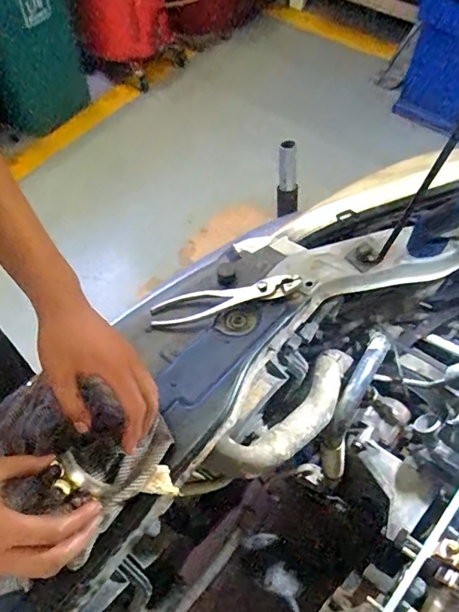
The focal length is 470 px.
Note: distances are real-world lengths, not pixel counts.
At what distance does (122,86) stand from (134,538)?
219.0 cm

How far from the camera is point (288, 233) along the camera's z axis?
2.338 feet

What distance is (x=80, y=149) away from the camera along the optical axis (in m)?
2.243

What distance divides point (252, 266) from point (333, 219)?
0.429 feet

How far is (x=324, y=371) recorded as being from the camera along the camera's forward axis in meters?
0.657

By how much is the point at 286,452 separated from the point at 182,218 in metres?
1.506

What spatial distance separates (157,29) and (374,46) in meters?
0.963

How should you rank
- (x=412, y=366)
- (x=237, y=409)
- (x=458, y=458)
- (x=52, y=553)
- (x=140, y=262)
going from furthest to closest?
(x=140, y=262) → (x=412, y=366) → (x=458, y=458) → (x=237, y=409) → (x=52, y=553)

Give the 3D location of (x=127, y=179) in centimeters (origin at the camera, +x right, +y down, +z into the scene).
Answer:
(-46.2, -55.3, 215.7)

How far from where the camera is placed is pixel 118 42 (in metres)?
2.209

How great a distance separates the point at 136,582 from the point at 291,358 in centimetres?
35.7

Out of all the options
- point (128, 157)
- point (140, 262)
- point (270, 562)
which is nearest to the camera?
point (270, 562)

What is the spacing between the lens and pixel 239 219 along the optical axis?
1.824 metres

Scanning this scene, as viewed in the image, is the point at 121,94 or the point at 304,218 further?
the point at 121,94

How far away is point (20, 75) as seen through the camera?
2.084m

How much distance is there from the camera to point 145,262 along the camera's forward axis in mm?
1919

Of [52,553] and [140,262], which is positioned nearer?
[52,553]

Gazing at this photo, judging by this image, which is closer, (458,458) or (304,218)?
(458,458)

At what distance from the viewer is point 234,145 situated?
211.1cm

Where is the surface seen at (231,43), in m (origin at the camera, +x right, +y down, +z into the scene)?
(0.000, -1.245, 2.446)

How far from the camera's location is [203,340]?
0.594 m

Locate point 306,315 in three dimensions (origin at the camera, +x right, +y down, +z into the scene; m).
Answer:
(0.098, 0.016, 0.621)

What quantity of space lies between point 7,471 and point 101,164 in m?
2.014
